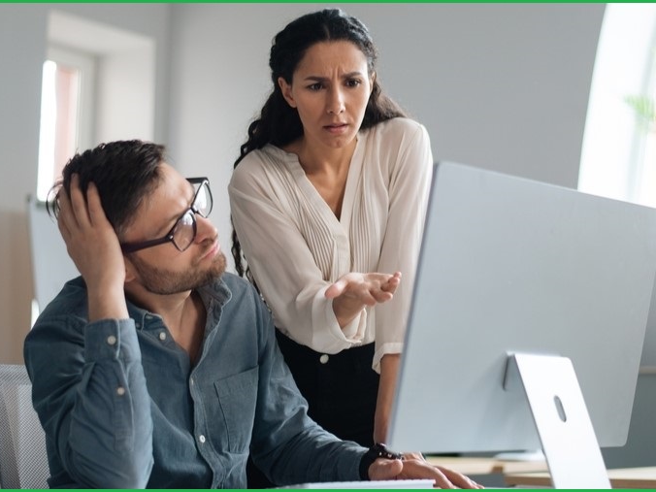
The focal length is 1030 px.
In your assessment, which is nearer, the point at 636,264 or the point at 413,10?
the point at 636,264

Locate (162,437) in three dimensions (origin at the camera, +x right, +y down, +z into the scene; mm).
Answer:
(-234, 271, 1463)

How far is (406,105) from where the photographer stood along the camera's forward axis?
186 inches

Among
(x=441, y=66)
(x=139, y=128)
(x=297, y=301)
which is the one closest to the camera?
(x=297, y=301)

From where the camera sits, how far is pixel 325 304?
5.66ft

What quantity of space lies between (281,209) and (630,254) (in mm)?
718

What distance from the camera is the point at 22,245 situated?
528cm

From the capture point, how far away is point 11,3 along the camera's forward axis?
5253 millimetres

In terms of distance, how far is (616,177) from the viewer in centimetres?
458

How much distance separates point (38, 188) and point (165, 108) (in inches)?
35.5

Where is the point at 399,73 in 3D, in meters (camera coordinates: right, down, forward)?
(0.33, -0.79, 4.75)

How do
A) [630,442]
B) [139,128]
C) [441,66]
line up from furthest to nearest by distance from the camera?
1. [139,128]
2. [441,66]
3. [630,442]

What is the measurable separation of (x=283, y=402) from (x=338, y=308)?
0.59 feet

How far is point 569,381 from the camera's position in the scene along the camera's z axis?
4.34ft

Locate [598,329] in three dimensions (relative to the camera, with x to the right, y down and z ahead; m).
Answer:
(0.36, 0.11, 1.38)

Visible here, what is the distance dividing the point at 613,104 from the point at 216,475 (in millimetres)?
3441

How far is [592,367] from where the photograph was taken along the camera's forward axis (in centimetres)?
139

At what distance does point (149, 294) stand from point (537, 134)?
3.09 meters

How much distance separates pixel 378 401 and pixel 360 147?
508 millimetres

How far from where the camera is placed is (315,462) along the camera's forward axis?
62.1 inches

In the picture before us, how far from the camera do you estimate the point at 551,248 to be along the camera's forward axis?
4.21 ft

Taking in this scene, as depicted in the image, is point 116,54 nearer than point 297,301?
No

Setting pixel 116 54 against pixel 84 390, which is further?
pixel 116 54
